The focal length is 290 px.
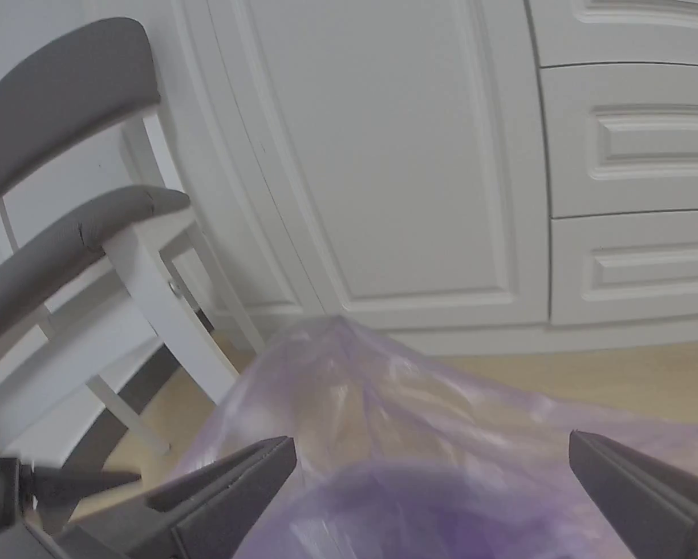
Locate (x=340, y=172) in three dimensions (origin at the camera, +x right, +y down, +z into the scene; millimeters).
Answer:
(-15, -148, 407)

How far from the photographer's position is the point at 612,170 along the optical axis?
0.245 metres

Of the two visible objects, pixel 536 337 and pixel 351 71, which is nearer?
pixel 351 71

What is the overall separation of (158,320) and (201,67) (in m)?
0.426

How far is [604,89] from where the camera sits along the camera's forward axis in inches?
8.18

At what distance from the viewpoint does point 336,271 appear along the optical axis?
0.513 metres

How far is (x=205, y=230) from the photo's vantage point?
0.591 m

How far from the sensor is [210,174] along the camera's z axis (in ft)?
1.659

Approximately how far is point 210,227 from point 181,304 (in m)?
0.428

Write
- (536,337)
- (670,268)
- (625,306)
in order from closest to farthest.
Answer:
(670,268) → (625,306) → (536,337)

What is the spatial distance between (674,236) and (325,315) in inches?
23.46

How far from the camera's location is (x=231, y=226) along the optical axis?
55.4 centimetres

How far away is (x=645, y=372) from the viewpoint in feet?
1.005

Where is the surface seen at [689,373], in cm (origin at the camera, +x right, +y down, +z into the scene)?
(52.8, 15.1, 25.5)

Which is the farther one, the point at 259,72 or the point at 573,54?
the point at 259,72

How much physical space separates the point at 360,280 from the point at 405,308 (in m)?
0.088

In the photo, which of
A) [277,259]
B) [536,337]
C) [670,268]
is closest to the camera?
[670,268]

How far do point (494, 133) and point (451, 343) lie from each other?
1.187 ft

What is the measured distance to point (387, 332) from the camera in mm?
556

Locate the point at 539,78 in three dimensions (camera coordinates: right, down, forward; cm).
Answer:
(19.1, -22.4, 23.9)

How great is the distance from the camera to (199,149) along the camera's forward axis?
1.594ft

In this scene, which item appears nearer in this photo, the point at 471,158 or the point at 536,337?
the point at 471,158

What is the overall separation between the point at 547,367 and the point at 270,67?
0.633m
